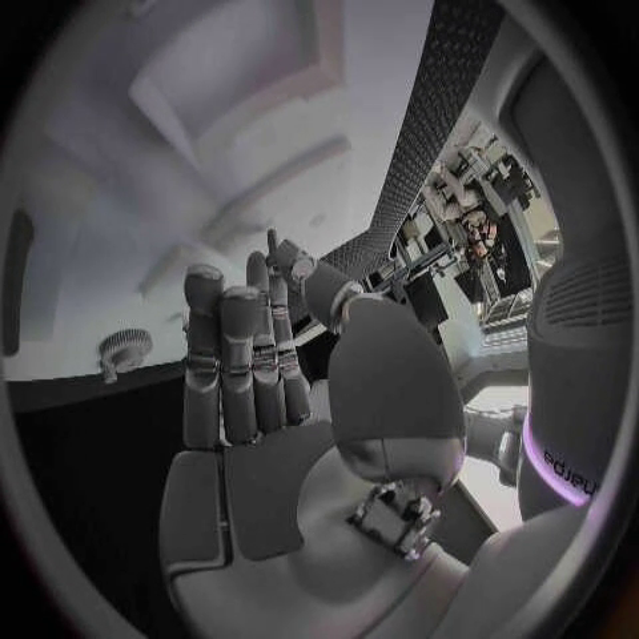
depth from camera for the spot at pixel (160,368)
I need it in millimetres. Leave out the unit.
=> 244
Tell which is farther away: the spot at pixel (358,212) or the spot at pixel (312,121).
=> spot at pixel (358,212)
the depth at the spot at pixel (382,276)? I need it in millimetres. Leave out the unit.
=> 1783
I want to know how far the spot at pixel (164,340) is from the camera. I need it in millimetres. Leave out the unit.
=> 178
How far apart are the spot at pixel (164,340) and the spot at pixel (244,167) in real space, point to point? I need it in millimetres. Leave out the unit.
=> 203
